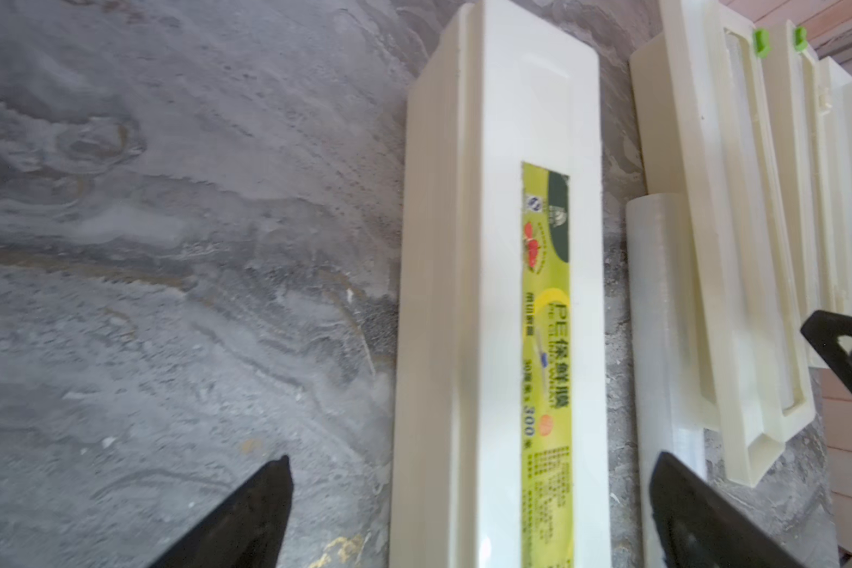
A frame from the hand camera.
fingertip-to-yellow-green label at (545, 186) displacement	3.4 cm to the right, 4.3 cm up, 9.8 cm forward
